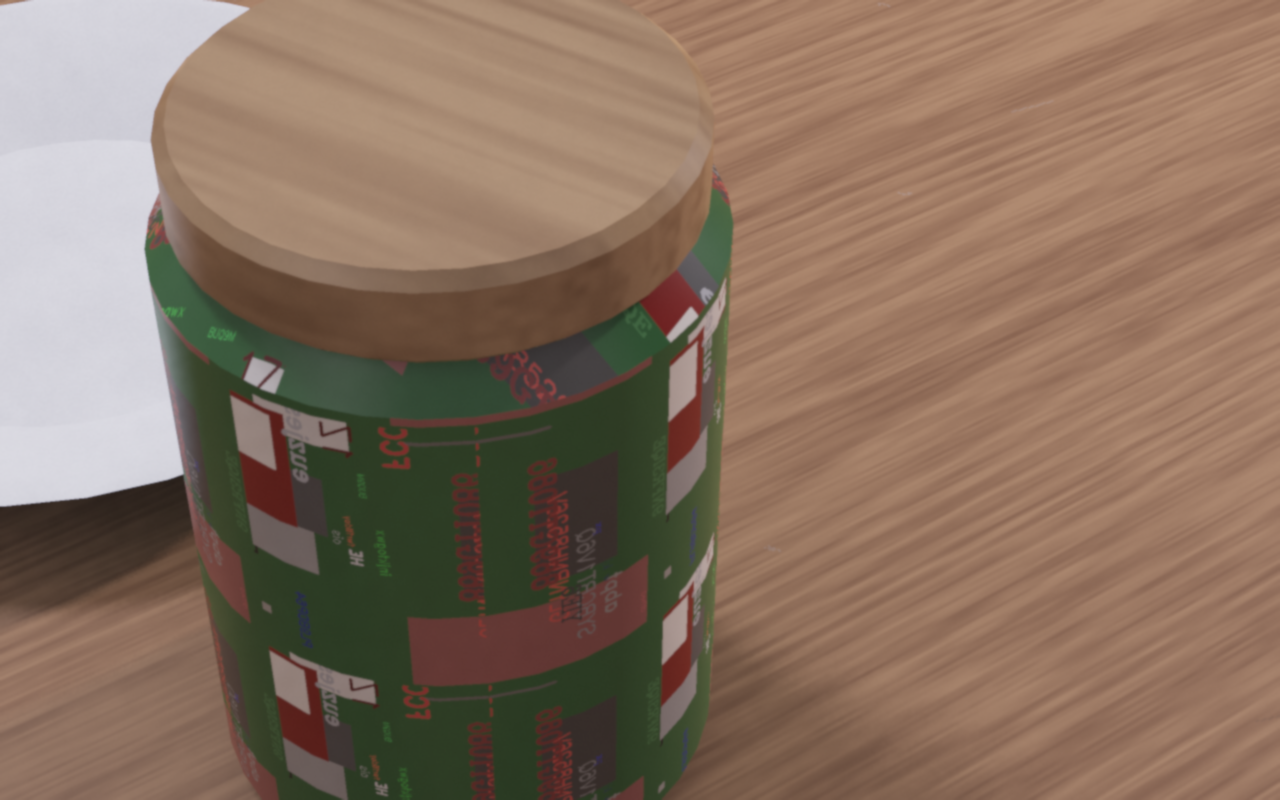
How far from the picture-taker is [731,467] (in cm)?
42.4

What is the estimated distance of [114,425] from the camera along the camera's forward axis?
16.59 inches

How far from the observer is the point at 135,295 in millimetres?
454

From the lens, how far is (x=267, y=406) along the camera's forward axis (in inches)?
11.26

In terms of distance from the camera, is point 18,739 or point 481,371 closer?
point 481,371

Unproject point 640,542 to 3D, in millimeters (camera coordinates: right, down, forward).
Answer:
(0, 20, 312)

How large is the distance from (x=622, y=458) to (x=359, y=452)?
0.118ft

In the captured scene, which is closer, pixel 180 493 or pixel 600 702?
pixel 600 702

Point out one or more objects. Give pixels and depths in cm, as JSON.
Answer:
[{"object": "jar", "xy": [448, 391], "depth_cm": 28.1}]

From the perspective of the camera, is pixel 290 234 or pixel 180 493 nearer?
pixel 290 234

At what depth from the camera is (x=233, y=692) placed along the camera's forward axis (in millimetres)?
346

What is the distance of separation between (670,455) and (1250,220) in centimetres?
22.4

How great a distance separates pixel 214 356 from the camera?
28.8cm

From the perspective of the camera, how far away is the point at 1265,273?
0.470 meters

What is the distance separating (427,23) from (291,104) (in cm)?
2.6

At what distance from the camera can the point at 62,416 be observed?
1.401 feet

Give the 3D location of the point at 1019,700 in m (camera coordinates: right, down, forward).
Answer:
(0.065, 0.052, 0.383)

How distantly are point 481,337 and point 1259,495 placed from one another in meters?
0.200
